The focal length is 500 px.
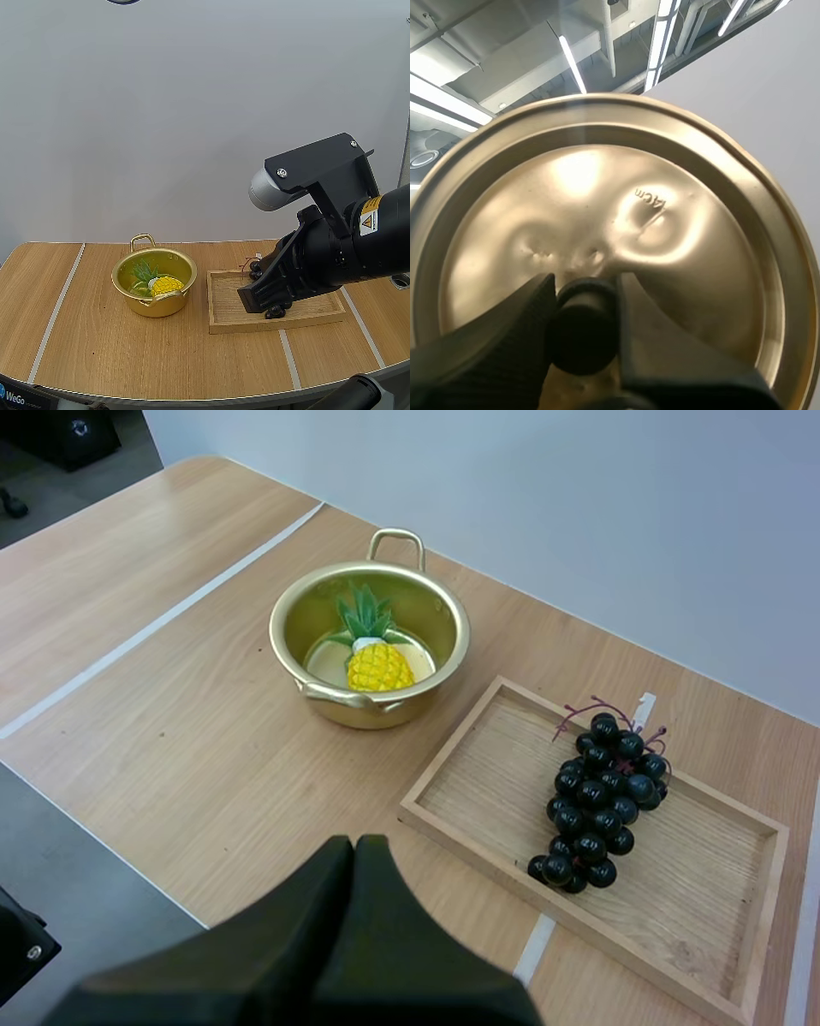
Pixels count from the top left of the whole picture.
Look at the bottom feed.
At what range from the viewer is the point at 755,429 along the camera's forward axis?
35.1 centimetres

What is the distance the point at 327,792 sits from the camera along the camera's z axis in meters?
0.40

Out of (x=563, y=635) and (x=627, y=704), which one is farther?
(x=563, y=635)

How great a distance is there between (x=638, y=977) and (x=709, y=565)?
1.122 feet

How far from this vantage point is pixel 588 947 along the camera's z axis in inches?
13.54

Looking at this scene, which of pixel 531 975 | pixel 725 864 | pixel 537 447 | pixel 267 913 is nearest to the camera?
pixel 267 913

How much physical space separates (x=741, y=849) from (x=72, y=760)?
0.54 meters

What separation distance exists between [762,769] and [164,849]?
0.51 metres

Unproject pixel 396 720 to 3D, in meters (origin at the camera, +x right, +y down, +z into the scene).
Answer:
(-0.014, -0.003, 0.421)

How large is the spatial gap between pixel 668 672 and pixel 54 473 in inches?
88.17

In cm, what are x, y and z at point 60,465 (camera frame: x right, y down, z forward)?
(-130.3, -95.1, 182.1)

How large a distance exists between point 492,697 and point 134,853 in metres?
0.31

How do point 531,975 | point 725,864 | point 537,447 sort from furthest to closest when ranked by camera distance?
point 537,447, point 725,864, point 531,975

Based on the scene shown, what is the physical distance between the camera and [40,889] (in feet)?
3.31

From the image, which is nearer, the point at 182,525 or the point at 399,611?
the point at 399,611

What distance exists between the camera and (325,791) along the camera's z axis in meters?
0.40

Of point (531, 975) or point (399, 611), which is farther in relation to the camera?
point (399, 611)

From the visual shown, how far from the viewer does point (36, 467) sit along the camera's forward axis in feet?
6.02

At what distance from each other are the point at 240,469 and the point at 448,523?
0.32 meters

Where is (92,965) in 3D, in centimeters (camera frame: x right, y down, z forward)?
(-61.2, 46.0, 93.5)

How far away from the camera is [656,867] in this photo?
0.37 m

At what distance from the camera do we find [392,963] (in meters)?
0.06

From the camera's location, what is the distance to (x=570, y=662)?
0.50m
